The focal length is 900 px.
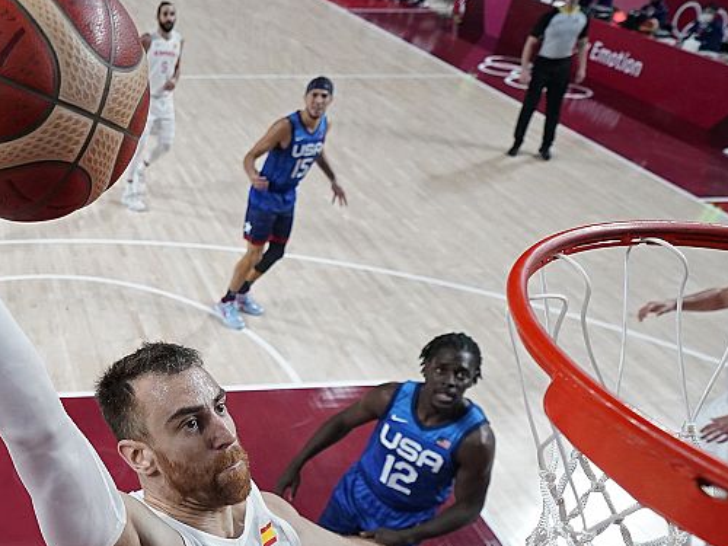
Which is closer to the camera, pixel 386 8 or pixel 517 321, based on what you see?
pixel 517 321

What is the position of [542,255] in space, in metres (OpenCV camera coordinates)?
(0.45, -0.04, 2.32)

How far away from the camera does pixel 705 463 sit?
149 centimetres

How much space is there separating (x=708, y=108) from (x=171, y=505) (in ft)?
35.1

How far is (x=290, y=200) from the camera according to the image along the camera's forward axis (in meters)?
5.52

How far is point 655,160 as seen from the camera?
393 inches

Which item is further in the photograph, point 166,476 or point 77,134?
point 166,476

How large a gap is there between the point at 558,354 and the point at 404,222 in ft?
18.9

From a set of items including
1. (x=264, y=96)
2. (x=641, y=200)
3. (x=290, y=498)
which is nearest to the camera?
(x=290, y=498)

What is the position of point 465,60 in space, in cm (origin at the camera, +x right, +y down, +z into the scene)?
(146, -308, 1323)

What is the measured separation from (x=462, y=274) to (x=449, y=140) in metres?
3.34

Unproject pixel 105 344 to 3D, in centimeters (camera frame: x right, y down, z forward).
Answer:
(-152, 42, 520)

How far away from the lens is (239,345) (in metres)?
5.44

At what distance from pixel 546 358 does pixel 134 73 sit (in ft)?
3.25

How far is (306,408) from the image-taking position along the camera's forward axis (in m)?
4.93

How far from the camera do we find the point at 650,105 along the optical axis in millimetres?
12012

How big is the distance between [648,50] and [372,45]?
3890 mm

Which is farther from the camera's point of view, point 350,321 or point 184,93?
point 184,93

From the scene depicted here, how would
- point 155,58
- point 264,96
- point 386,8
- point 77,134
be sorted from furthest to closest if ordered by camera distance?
point 386,8, point 264,96, point 155,58, point 77,134

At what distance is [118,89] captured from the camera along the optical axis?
1.63m

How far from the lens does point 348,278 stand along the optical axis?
256 inches

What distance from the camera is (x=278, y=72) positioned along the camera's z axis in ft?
37.6

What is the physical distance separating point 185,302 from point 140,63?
4205 millimetres
